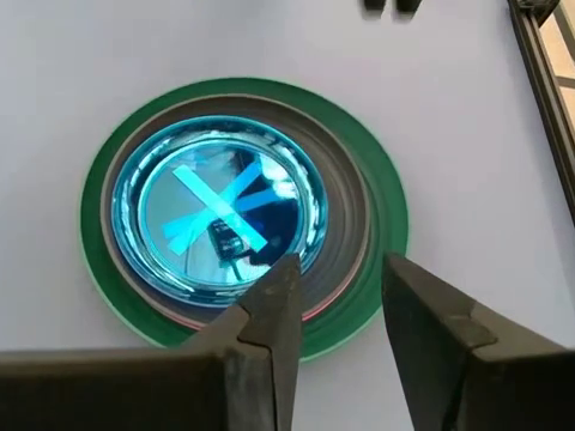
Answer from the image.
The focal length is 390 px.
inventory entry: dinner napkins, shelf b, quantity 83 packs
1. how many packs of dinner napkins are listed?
83 packs
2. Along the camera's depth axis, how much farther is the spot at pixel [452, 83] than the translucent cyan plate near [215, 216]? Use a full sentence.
Taking the translucent cyan plate near [215, 216] as the reference, the spot at pixel [452, 83] is farther away by 15.6 cm.
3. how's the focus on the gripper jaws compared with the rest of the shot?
the jaws look a bit soft and dark, while the middle of the shot is clearer.
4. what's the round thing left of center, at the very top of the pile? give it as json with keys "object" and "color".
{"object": "plate", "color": "shiny blue"}
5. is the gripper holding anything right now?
no, its jaws are open with nothing between them.
